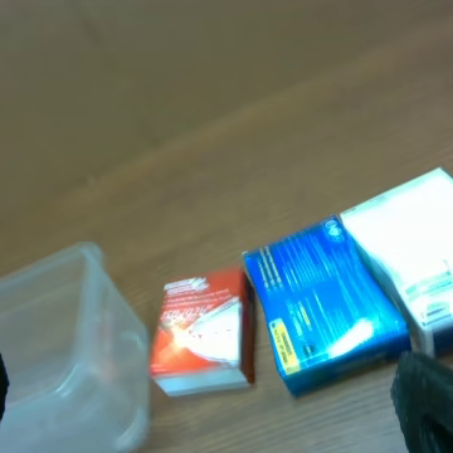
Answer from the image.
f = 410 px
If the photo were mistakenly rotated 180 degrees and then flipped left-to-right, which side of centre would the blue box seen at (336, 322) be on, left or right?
Right.
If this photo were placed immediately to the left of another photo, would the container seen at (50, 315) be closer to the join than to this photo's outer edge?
No.
